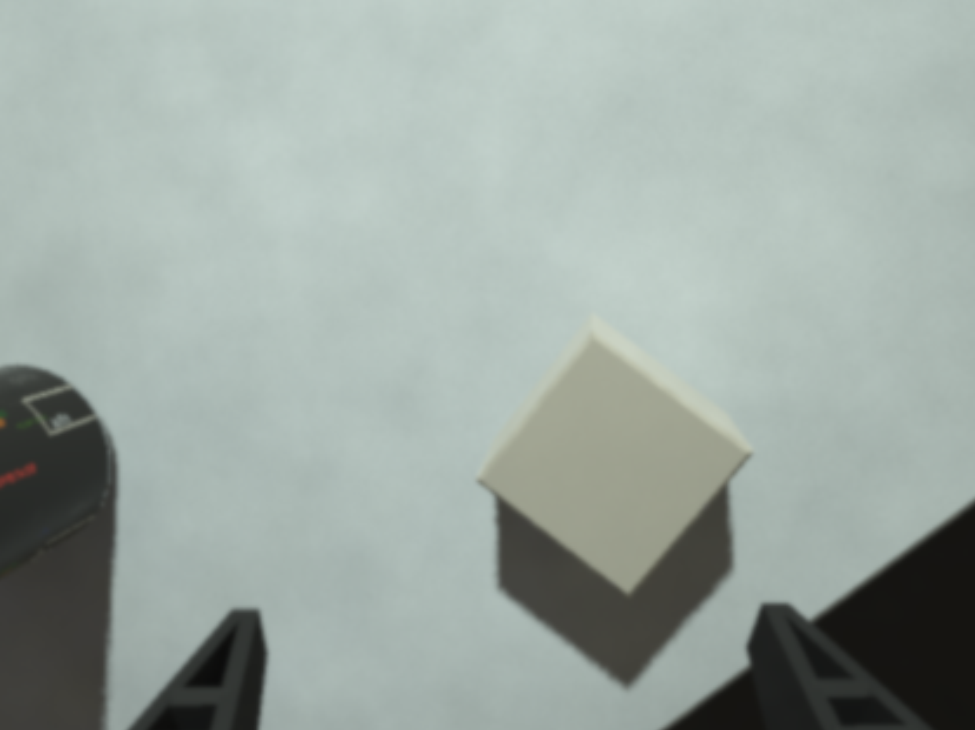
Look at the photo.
fingertip distance (the block): 8.1cm.
the spot at column 863, row 516 forward separation from the gripper tips along the gripper's axis: 8.0cm.
the spot at column 863, row 516 left or right of hand: Right.
end effector lateral offset to the spot at column 377, row 439: 2.4cm to the left.
